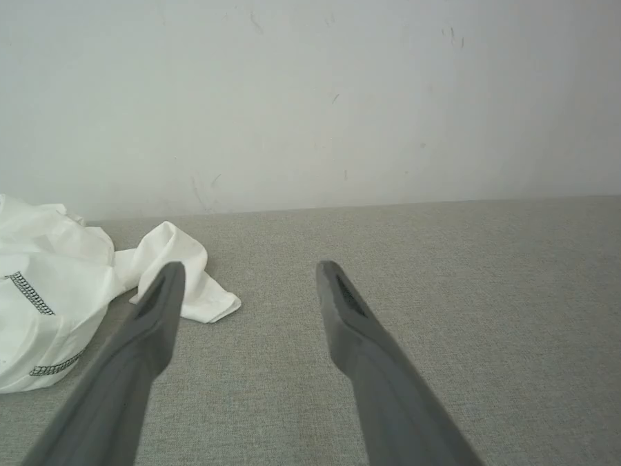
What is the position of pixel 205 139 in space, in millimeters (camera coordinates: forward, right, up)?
(524, -167, 150)

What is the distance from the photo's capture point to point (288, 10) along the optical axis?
0.442 meters

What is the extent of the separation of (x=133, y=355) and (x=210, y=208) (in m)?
0.554

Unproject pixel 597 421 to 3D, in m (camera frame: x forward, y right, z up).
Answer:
(0.236, 0.184, -0.121)

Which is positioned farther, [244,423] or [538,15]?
[538,15]

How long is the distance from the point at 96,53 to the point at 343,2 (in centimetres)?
34.6

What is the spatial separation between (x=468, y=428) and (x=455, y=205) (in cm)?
31.4

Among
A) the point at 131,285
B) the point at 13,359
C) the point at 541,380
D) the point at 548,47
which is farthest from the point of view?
the point at 548,47

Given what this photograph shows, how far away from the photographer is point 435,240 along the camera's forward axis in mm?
401

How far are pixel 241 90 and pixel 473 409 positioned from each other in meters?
0.464

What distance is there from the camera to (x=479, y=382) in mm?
253

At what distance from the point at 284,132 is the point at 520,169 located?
0.425 metres

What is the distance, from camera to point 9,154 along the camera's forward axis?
48.2 centimetres

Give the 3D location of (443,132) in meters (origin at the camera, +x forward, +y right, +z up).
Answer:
(0.579, 0.214, 0.163)

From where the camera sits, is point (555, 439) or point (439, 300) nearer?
point (555, 439)

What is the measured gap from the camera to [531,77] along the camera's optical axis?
54.7cm

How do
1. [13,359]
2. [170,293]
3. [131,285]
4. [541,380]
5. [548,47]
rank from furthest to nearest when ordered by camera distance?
[548,47] > [131,285] > [541,380] > [13,359] > [170,293]

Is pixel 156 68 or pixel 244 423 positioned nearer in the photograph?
pixel 244 423

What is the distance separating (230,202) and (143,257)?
11.88 inches

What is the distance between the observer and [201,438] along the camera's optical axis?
0.208 metres

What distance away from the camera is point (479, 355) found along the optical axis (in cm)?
27.1

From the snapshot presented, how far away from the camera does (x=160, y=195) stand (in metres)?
0.568

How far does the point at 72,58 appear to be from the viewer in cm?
42.5
